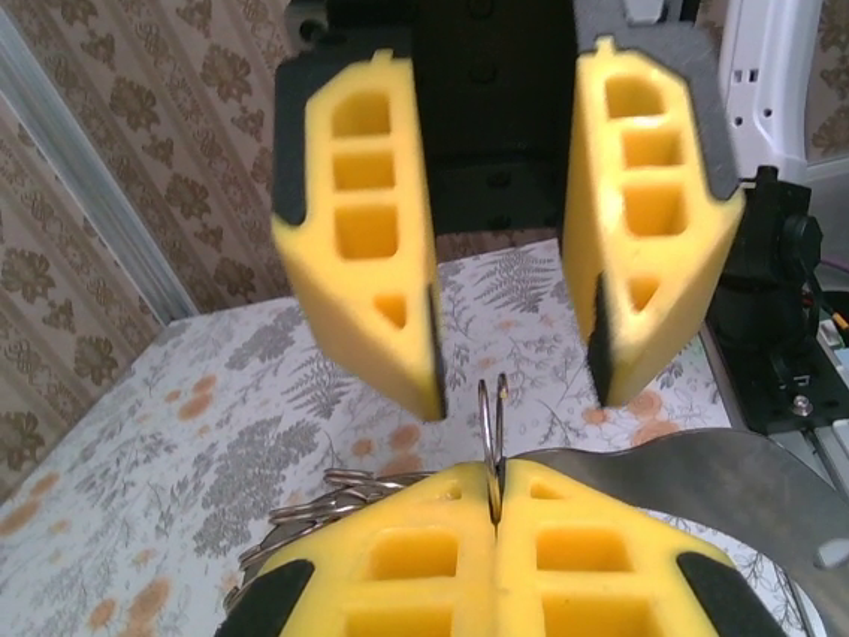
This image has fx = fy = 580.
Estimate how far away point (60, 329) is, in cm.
73.3
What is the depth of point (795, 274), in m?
0.393
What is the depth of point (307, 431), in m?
0.547
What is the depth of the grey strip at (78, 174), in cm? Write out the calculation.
Physical size ≈ 5.6 cm
Edge pixels: (64, 184), (100, 160)
Apparent size = √((100 − 64)² + (184 − 160)²) = 43 px
Depth = focal length × physical size / apparent size = 580 × 5.6 / 43 = 75.5 cm
